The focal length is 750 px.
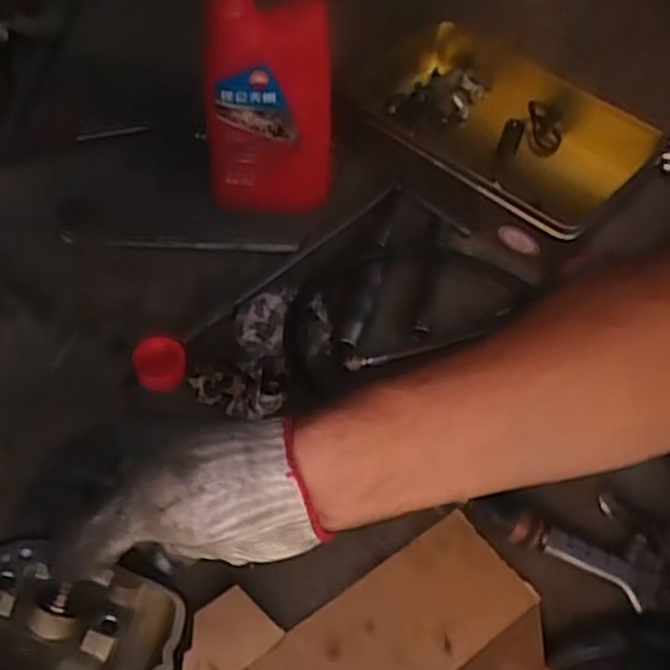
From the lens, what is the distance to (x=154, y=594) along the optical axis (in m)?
0.360

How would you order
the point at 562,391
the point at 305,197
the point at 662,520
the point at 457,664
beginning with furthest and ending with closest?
1. the point at 305,197
2. the point at 662,520
3. the point at 457,664
4. the point at 562,391

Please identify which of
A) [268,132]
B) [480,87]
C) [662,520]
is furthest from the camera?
[480,87]

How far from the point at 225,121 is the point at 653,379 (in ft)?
1.649

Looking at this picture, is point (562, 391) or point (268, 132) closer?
point (562, 391)

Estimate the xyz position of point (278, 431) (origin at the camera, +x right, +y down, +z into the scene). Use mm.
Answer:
(-25, 43, 330)

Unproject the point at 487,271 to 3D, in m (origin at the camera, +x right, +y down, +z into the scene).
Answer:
(0.155, -0.065, 0.774)

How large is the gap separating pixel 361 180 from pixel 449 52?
1.014 feet

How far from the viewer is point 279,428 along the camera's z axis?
33.1 cm

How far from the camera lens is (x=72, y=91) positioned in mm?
877

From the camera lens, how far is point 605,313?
350 millimetres

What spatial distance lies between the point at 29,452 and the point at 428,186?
489 millimetres

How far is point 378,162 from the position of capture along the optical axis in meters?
0.838

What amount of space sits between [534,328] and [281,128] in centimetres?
45.4

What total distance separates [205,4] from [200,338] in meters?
0.297

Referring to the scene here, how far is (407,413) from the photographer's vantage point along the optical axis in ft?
1.089

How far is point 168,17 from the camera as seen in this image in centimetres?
70.3

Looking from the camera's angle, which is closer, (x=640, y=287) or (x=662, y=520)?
(x=640, y=287)

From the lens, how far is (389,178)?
0.853 metres

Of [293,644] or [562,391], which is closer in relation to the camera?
[562,391]

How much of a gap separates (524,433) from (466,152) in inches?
25.01

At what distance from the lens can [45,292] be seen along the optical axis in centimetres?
65.4

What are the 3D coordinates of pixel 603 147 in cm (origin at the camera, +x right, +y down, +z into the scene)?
(34.2, -23.8, 98.3)
